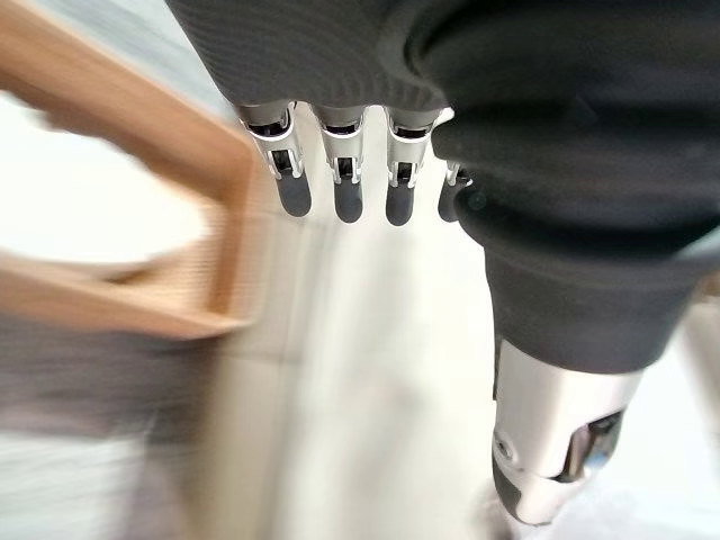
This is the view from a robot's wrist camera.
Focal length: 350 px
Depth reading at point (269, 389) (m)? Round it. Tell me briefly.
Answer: Depth: 0.40 m.
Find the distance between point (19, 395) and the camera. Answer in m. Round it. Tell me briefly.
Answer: 0.42 m from the camera.
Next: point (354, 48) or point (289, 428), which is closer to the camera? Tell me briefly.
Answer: It looks like point (354, 48) is nearer.
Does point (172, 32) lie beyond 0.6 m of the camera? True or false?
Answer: True
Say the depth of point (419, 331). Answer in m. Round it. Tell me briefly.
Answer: About 0.39 m from the camera.
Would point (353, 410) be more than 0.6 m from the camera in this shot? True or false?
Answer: False
